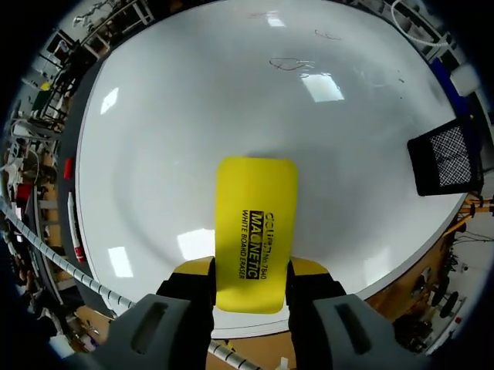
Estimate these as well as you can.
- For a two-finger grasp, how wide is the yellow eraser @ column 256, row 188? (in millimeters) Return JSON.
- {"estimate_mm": 44}
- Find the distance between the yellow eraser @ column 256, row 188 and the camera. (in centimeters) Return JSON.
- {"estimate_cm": 9.0}
